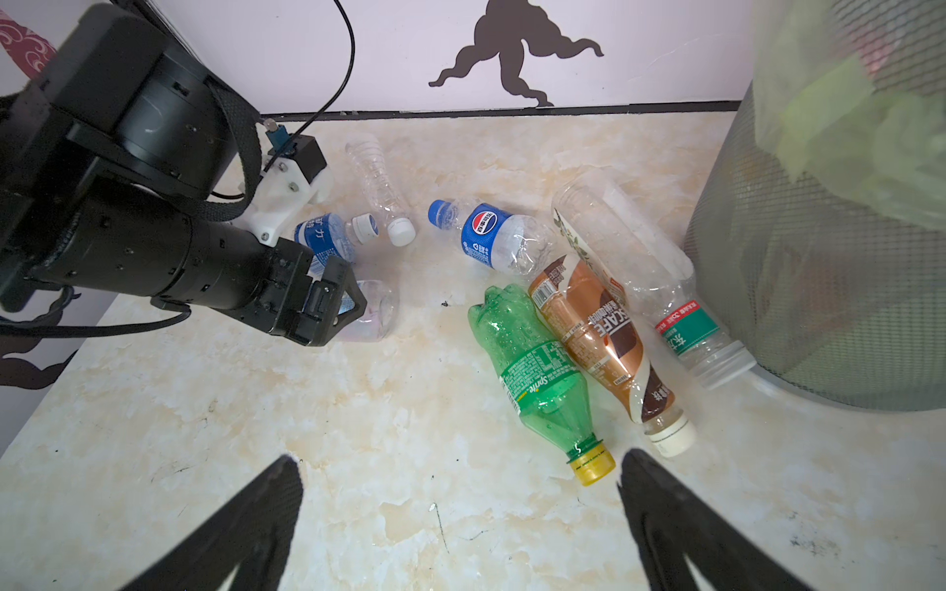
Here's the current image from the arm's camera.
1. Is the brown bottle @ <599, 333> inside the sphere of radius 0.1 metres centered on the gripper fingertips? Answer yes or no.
no
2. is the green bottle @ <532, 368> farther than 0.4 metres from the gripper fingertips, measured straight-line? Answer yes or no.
no
